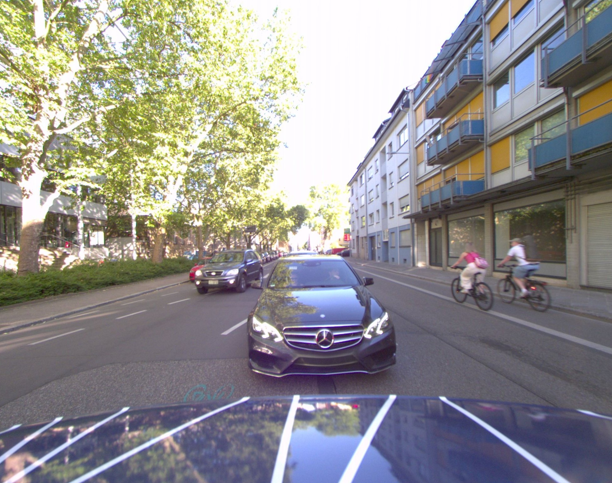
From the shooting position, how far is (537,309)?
6775 mm

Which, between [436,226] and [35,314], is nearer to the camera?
[35,314]

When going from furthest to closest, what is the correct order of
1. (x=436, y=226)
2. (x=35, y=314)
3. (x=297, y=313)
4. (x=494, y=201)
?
1. (x=436, y=226)
2. (x=494, y=201)
3. (x=35, y=314)
4. (x=297, y=313)

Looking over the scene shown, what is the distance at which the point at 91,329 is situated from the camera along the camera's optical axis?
261 inches

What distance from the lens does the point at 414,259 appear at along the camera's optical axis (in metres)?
21.9

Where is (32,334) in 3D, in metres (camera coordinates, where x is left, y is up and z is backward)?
(6.44, -2.20, -6.39)

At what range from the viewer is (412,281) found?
14732 millimetres

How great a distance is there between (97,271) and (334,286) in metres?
12.7

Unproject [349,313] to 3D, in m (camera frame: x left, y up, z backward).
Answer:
(-0.56, -0.93, -3.64)

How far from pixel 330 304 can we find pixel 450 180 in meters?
15.7

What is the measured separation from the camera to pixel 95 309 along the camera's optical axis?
8960 mm

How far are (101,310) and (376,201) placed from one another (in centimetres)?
2835

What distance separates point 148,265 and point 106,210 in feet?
60.8

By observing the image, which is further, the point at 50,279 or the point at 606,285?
the point at 50,279

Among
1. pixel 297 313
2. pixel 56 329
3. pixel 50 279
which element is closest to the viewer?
pixel 297 313

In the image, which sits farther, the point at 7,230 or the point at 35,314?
the point at 7,230

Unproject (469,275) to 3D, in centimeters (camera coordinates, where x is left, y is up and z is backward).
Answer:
(-416, -87, -735)

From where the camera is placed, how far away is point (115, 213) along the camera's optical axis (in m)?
39.0

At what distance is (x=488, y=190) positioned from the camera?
13.3m

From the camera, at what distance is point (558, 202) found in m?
9.93

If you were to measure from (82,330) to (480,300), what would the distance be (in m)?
9.68

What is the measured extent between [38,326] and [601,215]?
15787mm

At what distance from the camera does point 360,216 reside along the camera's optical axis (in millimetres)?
41466
